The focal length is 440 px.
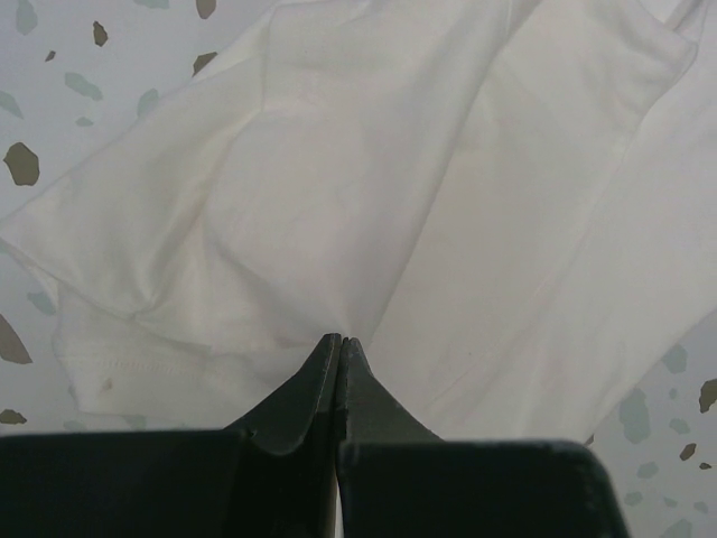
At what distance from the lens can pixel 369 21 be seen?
18.9cm

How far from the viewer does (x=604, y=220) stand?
0.208 metres

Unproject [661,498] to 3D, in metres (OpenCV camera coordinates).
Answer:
(0.152, 0.116, 0.222)

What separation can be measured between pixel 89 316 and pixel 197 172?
0.081 m

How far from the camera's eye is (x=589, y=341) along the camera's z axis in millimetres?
213

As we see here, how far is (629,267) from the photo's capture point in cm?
21.1

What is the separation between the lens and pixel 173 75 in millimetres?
193

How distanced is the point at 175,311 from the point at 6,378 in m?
0.087

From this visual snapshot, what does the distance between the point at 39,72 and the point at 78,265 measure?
0.288 ft

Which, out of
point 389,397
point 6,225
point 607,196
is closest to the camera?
point 389,397

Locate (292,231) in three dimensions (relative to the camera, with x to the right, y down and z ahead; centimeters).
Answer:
(-3.2, -1.8, 19.2)

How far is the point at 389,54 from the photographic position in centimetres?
19.1

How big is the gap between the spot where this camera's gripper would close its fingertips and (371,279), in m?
0.053

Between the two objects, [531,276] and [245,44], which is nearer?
[245,44]

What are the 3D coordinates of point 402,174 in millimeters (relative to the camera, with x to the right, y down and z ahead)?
(16, -44, 195)

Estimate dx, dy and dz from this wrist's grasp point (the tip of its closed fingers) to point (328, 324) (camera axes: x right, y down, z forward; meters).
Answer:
(-0.008, -0.002, 0.041)

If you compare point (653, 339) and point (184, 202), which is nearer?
point (184, 202)

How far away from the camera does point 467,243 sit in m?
0.206

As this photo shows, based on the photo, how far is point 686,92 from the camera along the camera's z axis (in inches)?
8.08

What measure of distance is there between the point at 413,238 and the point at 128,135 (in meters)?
0.129

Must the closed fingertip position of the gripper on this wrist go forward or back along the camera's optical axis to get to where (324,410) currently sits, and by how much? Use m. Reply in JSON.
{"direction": "back", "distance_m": 0.064}

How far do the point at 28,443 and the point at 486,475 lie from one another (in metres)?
0.034

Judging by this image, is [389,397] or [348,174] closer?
[389,397]

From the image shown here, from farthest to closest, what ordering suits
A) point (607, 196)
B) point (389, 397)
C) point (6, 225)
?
1. point (607, 196)
2. point (6, 225)
3. point (389, 397)

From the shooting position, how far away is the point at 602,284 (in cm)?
21.1

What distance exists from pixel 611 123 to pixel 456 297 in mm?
110

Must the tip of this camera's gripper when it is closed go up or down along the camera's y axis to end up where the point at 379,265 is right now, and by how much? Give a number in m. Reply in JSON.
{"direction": "up", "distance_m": 0.028}
